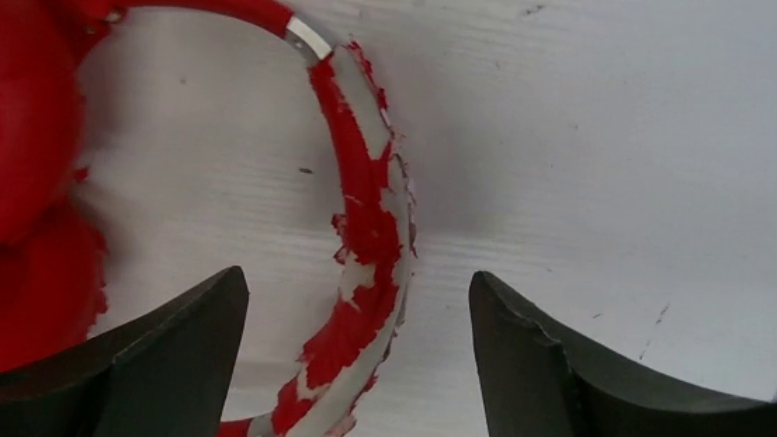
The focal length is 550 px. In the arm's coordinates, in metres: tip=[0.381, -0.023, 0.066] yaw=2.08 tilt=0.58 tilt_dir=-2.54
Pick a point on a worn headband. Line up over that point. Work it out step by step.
Worn headband: pixel (370, 228)
Spot straight below the gripper: (363, 257)
Gap right in the image ≈ 0.002 m
Gap up in the image ≈ 0.010 m
Image right, in the arm's axes = (cos(yaw), sin(yaw)) = (cos(2.08), sin(2.08)) = (-0.487, 0.873)
Image up, in the arm's axes = (-sin(yaw), cos(yaw)) = (-0.873, -0.487)
Move = gap right · image right + gap up · image up = 0.002 · (-0.487, 0.873) + 0.010 · (-0.873, -0.487) = (-0.010, -0.003) m
Target = tip + move = (0.381, -0.023) + (-0.010, -0.003) = (0.371, -0.026) m
Length of the move = √((-0.010)² + (-0.003)²) = 0.010 m
Lined up before the move (within 0.02 m)? 0.010 < 0.02, so yes
